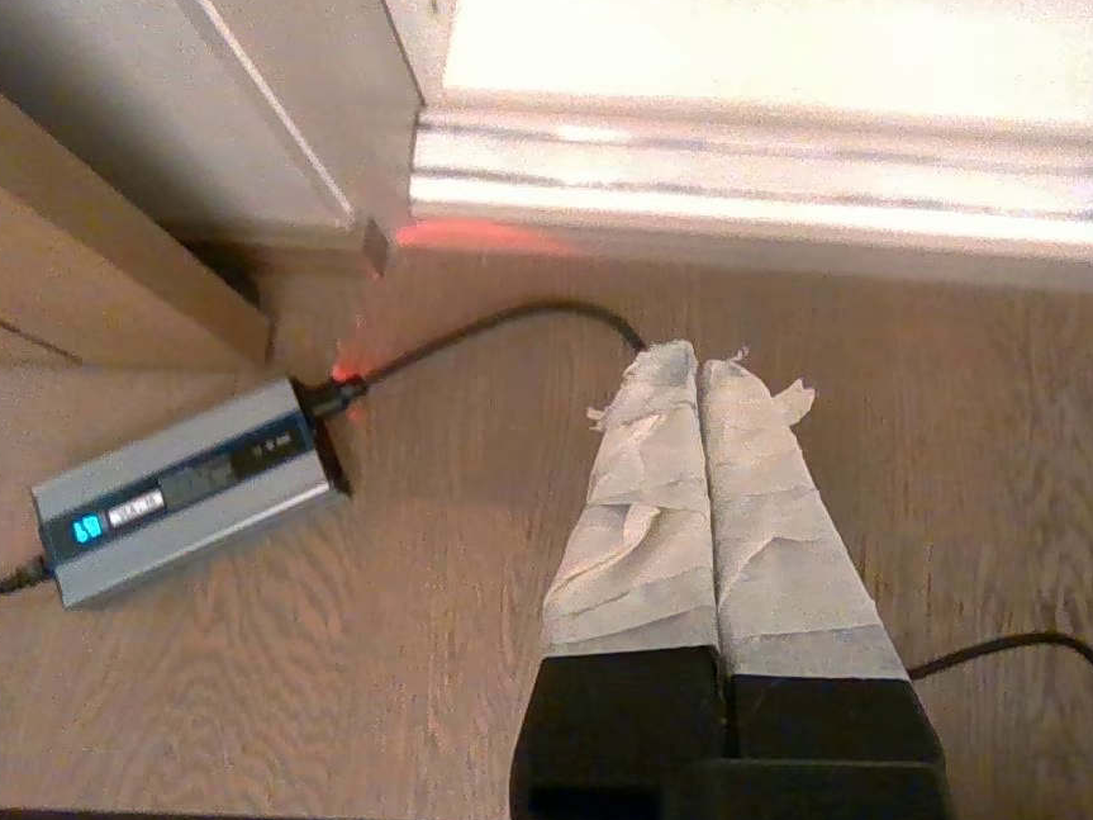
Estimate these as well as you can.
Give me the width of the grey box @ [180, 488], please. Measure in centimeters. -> 10.2 centimeters, roughly.
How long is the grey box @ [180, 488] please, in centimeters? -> I'd say 22.7 centimeters.
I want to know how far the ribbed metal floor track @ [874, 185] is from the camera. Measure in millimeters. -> 667 millimeters, roughly.
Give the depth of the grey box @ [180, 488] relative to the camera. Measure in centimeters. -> The depth is 63.5 centimeters.
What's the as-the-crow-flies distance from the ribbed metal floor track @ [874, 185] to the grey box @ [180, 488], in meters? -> ~0.600 meters
